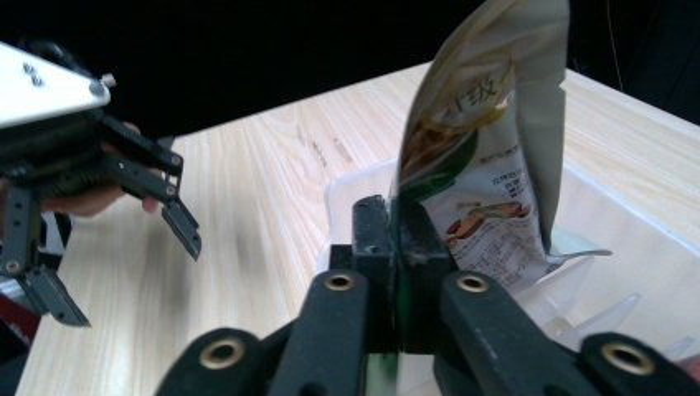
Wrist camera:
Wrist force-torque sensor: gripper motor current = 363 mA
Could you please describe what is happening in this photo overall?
A black robotic gripper in the foreground is holding a printed packaging bag above a pale translucent container on a light wooden table. Another black gripper with open jaws is visible on the left, with part of a person's hand behind it. The background beyond the table is very dark.
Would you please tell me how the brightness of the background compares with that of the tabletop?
The background is almost black, while the tabletop is much brighter.
Compared with the surface at 263,159, is the tub at pixel 628,248 farther from the camera? (yes/no)
No
I need to know: is the surface at 585,129 over 8 inches from the camera? (yes/no)
Yes
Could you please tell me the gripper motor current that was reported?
The reported gripper motor current is 363 mA.
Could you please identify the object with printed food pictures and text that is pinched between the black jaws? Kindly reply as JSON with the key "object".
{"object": "packaging bag"}
If I'm looking through this camera, how far away is the surface at 245,296? (Unit: inches)
10.8 inches
